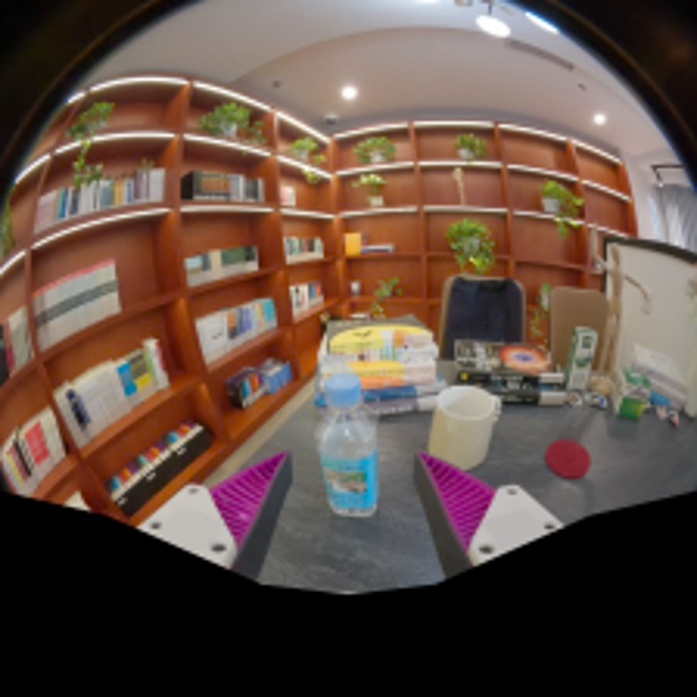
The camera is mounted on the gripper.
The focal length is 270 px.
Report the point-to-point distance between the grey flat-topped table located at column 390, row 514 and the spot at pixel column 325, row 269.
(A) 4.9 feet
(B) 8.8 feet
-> B
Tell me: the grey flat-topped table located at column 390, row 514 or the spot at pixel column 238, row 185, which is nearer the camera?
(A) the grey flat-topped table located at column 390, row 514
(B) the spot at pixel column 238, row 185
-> A
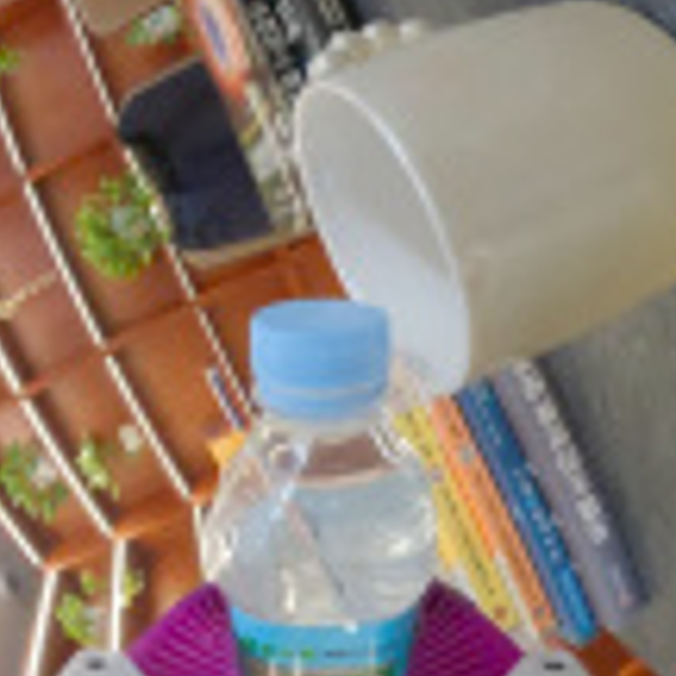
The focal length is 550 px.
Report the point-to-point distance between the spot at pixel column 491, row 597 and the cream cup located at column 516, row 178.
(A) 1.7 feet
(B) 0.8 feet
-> B
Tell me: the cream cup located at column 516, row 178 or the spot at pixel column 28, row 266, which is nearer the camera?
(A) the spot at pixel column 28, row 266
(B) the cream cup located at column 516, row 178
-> B
